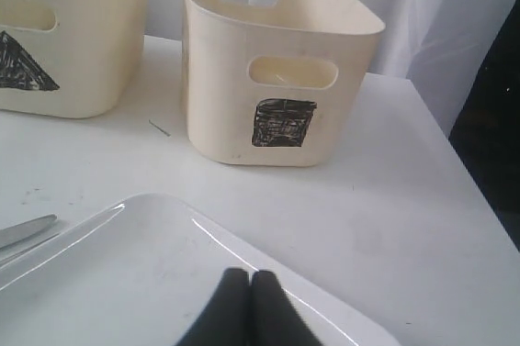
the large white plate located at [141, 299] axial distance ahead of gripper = 145 mm.
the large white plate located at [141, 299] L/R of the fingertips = Left.
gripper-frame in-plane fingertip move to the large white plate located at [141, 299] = 68 mm to the left, then 100 mm down.
